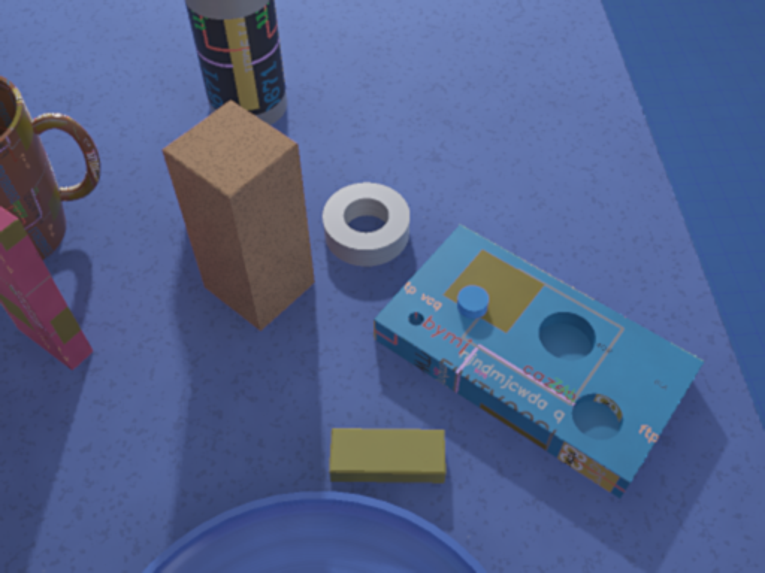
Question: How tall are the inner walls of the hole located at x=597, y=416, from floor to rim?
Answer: About 1 cm

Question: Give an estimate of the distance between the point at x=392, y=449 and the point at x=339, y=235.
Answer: About 16 cm

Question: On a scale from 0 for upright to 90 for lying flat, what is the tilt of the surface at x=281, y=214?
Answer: About 0°

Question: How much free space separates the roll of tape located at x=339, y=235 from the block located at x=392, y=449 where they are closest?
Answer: About 13 cm

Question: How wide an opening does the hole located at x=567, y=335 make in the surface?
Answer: About 4 cm

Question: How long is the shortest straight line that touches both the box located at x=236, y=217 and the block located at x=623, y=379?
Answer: About 6 cm

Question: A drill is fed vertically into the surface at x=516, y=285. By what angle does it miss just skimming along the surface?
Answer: About 90°

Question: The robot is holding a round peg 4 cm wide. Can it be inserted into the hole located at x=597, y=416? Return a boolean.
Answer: False

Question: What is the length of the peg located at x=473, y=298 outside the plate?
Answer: About 1 cm

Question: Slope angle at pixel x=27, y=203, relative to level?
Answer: About 87°

